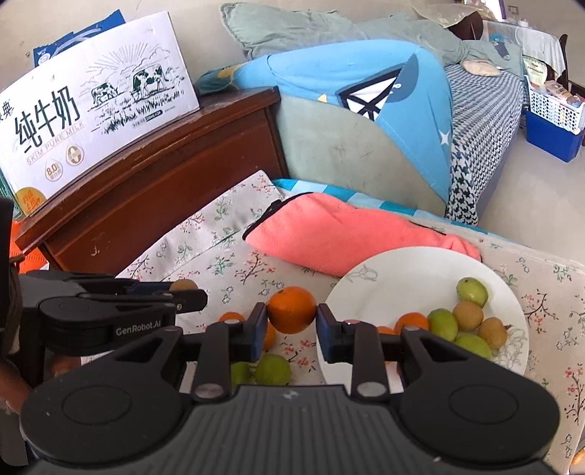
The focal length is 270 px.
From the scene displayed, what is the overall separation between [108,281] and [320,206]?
0.27m

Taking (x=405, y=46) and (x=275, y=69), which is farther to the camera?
(x=275, y=69)

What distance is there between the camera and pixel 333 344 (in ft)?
0.30

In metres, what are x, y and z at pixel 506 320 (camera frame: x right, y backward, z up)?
(0.204, -0.195, -0.077)

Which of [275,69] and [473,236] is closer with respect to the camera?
[473,236]

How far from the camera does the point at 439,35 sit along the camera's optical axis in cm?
108.5

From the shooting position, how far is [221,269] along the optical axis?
0.36 m

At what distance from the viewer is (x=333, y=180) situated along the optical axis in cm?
48.9

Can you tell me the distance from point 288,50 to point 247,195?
480 millimetres

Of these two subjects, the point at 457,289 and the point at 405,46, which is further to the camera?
the point at 405,46

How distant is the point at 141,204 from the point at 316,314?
1.129 feet

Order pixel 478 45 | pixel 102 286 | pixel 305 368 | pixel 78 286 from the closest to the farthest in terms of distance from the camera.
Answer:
1. pixel 78 286
2. pixel 102 286
3. pixel 305 368
4. pixel 478 45

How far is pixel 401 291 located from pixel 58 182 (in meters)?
0.48

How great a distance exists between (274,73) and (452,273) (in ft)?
1.38

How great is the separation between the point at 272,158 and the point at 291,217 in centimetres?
20.6

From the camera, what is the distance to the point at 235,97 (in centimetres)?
43.8

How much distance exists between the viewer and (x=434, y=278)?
0.862ft

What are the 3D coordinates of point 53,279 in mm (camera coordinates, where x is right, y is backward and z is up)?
(-184, -151, -31)

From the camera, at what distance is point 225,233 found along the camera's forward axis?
41.9cm

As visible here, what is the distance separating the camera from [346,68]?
0.33 m

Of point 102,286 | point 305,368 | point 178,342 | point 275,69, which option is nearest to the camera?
point 178,342

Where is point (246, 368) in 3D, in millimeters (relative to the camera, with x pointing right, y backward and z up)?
(-41, -223, -116)

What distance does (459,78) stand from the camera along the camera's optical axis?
0.91 m
